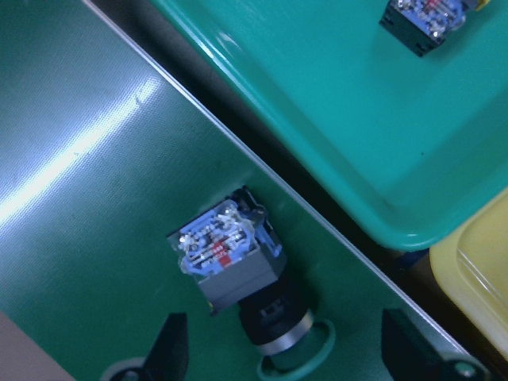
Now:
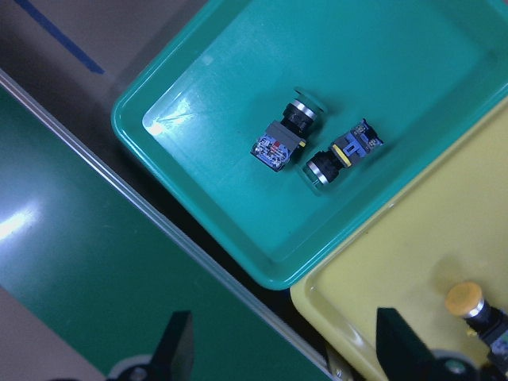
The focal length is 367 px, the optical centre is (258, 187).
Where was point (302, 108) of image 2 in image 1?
out of view
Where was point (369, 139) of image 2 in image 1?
out of view
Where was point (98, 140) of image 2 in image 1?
out of view
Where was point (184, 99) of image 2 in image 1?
out of view
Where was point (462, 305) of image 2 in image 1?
out of view
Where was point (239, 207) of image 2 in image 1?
[335, 111]
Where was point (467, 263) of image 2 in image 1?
out of view
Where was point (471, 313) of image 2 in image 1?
out of view
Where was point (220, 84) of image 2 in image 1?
out of view
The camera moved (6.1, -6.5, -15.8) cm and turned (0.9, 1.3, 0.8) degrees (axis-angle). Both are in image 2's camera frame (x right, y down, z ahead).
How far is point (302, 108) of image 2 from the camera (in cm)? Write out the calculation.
Match in image 1: out of view, so can't triangulate
Depth ≈ 33.9 cm
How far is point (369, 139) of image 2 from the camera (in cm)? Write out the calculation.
Match in image 1: out of view, so can't triangulate
Depth ≈ 33.2 cm
